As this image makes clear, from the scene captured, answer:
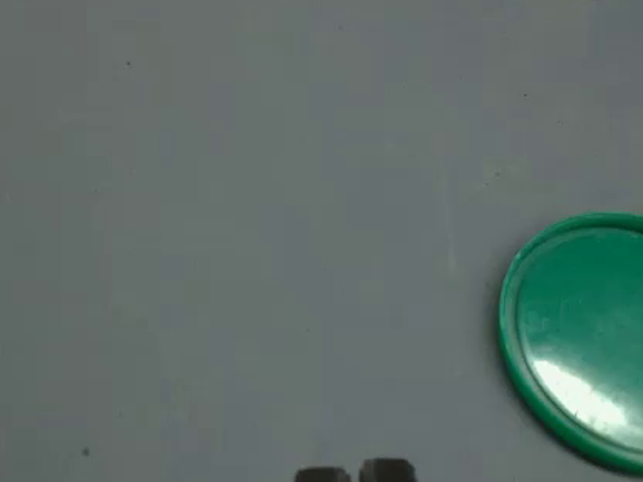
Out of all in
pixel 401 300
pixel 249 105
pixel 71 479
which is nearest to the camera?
pixel 71 479

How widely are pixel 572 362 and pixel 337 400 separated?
0.239 ft

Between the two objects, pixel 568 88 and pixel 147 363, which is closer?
pixel 147 363

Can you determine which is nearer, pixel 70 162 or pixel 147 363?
pixel 147 363

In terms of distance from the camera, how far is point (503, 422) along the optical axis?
27.7 centimetres

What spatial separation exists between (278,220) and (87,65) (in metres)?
0.093

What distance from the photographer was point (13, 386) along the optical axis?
0.270 meters

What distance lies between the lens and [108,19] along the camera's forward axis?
35.0 cm

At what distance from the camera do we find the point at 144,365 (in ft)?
0.907

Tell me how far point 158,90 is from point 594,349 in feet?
0.563

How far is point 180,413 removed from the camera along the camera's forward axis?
0.270 meters

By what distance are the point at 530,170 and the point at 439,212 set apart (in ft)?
0.126

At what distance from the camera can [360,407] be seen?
27.5cm

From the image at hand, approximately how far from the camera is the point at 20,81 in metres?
0.331

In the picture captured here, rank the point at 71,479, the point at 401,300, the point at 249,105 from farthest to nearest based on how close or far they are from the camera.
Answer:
the point at 249,105
the point at 401,300
the point at 71,479

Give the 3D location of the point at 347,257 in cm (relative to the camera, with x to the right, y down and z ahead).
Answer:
(0.8, 0.5, 30.3)

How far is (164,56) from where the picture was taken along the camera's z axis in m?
0.343

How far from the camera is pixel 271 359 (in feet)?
0.922

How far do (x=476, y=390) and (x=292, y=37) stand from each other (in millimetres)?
151

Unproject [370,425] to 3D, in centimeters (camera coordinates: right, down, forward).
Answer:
(1.4, 5.4, 27.2)

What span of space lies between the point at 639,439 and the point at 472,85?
5.59 inches

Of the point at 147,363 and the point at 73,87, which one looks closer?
the point at 147,363

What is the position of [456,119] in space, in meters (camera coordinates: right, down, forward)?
(0.048, -0.043, 0.339)
